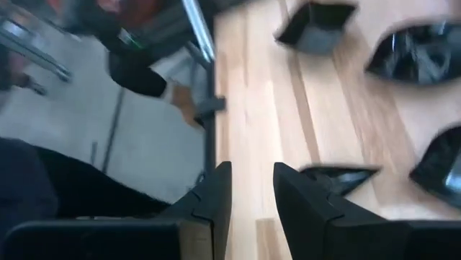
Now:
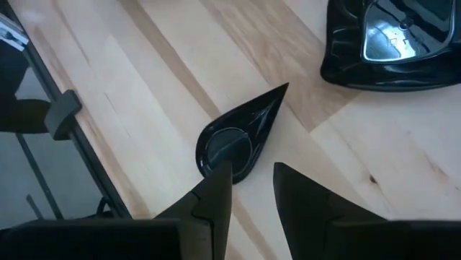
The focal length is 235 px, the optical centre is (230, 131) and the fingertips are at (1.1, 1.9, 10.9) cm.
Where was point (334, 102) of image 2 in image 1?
[409, 198]
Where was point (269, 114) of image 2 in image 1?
[358, 180]
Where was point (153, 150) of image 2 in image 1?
[258, 161]
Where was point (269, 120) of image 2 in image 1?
[354, 184]
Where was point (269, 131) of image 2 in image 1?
[350, 190]
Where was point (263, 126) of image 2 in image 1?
[350, 184]
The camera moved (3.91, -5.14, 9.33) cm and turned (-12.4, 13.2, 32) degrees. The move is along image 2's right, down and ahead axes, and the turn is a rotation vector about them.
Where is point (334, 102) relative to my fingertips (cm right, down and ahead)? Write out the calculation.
In image 1: (409, 198)
Lens distortion: small
Corrected for the turn = (409, 198) rotated by (12.4, -13.2, -32) degrees = (332, 66)
Parallax in y = 66 - 102 = -36 px
Pixels from centre = 66 - 131 = -65 px
Depth = (focal length * move down - pixels from centre * move ahead) / parallax = (235 * (-5.14) - (-65) * 9.33) / (-36) = (-1207.9 - (-606.45)) / (-36) = -601.45 / (-36) = 16.7 cm
Right of the camera = (x - centre x) * depth / focal length = (334 - 230) * 16.7 / 235 = 7.4 cm
Down from the camera = (y - centre y) * depth / focal length = (102 - 131) * 16.7 / 235 = -2.1 cm
Offset = (right, down, depth) - fingertips = (7.4, -2.1, 16.7) - (1.1, 1.9, 10.9) = (6.3, -4.0, 5.8) cm
Would closing now pinch that exact spot? no
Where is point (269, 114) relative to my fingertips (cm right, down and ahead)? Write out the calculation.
In image 1: (358, 180)
Lens distortion: small
Corrected for the turn = (358, 180) rotated by (12.4, -13.2, -32) degrees = (290, 74)
Parallax in y = 74 - 114 = -40 px
Pixels from centre = 74 - 131 = -57 px
Depth = (focal length * move down - pixels from centre * move ahead) / parallax = (235 * (-5.14) - (-57) * 9.33) / (-40) = (-1207.9 - (-531.81)) / (-40) = -676.09 / (-40) = 16.9 cm
Right of the camera = (x - centre x) * depth / focal length = (269 - 230) * 16.9 / 235 = 2.8 cm
Down from the camera = (y - centre y) * depth / focal length = (114 - 131) * 16.9 / 235 = -1.2 cm
Offset = (right, down, depth) - fingertips = (2.8, -1.2, 16.9) - (1.1, 1.9, 10.9) = (1.7, -3.1, 6.0) cm
Would closing now pinch that exact spot? no
